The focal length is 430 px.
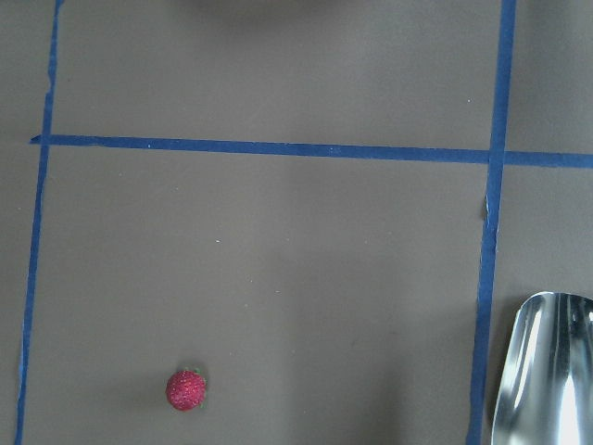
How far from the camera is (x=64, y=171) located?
404 millimetres

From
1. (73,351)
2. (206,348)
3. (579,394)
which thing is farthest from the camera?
(73,351)

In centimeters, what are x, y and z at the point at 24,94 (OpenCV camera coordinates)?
(-26.7, -12.4, 41.7)

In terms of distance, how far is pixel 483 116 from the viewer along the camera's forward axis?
1.043 ft

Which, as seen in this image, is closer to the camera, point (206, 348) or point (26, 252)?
point (206, 348)

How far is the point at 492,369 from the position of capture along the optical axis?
1.021 feet

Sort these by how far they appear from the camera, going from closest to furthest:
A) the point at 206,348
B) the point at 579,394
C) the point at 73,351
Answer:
the point at 579,394, the point at 206,348, the point at 73,351

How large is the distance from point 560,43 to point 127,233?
1.239 feet

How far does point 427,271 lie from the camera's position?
324 millimetres

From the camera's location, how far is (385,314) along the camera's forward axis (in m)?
0.33

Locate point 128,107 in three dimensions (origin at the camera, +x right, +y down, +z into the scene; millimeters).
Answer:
(-154, -104, 389)

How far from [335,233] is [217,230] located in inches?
4.01

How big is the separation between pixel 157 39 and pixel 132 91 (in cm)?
5.1

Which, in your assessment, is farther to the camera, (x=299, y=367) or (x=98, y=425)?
(x=98, y=425)

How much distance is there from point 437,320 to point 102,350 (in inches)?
11.53

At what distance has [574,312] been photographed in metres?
0.30

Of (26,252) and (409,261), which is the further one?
(26,252)

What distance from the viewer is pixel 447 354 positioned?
1.047 ft

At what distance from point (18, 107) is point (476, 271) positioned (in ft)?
1.46

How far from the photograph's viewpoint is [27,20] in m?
0.42

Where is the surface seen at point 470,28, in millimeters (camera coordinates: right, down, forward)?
(130, -145, 322)

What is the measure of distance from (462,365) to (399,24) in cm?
26.4

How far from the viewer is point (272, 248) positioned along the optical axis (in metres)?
0.35
